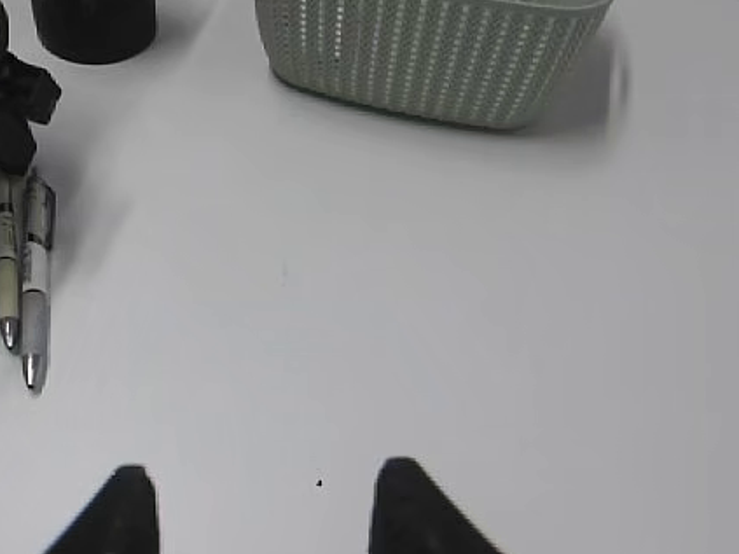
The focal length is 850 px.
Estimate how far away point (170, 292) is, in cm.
41.8
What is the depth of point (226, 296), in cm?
41.7
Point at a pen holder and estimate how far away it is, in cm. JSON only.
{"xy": [91, 9], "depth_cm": 49.5}
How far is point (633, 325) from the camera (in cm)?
41.5
